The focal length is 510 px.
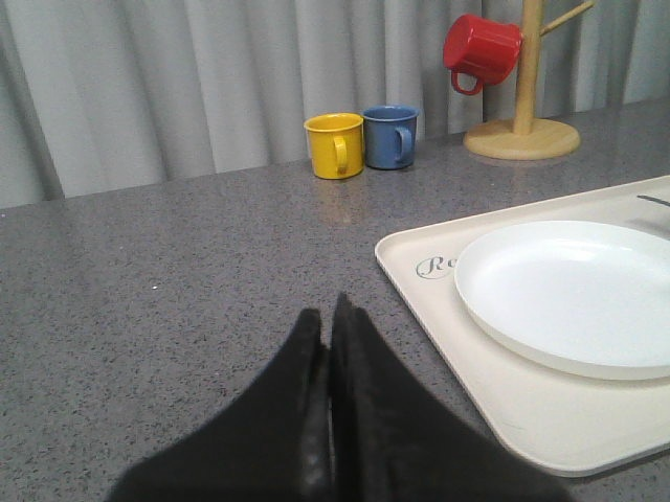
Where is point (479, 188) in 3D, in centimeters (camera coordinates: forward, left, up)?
(59.5, -16.7, 4.5)

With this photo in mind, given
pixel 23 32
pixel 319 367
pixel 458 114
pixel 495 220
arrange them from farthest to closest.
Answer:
pixel 458 114
pixel 23 32
pixel 495 220
pixel 319 367

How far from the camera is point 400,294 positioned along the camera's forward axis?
0.409m

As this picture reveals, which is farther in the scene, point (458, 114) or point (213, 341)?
point (458, 114)

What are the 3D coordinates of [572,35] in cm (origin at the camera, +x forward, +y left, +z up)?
(78.3, -35.7, 29.2)

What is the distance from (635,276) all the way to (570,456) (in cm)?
19.4

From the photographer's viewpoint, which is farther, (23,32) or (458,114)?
(458,114)

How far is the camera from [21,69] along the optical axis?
62.5 cm

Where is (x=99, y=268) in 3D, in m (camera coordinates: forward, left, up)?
(0.510, 0.233, -0.040)

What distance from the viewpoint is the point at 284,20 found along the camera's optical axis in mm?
670

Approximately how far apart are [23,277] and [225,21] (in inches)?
14.76

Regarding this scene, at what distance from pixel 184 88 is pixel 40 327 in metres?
0.365

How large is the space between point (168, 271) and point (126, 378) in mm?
145

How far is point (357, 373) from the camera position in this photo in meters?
0.087

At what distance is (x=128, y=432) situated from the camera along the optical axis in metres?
0.317

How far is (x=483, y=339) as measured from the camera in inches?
14.20

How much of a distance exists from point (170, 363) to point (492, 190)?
0.395 meters

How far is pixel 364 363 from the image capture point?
90mm

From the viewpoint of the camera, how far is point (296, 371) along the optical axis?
0.288 ft

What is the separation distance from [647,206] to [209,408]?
0.449 meters

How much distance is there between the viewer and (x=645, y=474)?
260mm

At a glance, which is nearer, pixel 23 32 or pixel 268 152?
pixel 23 32

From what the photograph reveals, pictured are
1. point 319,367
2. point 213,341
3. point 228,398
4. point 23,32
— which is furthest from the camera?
point 23,32
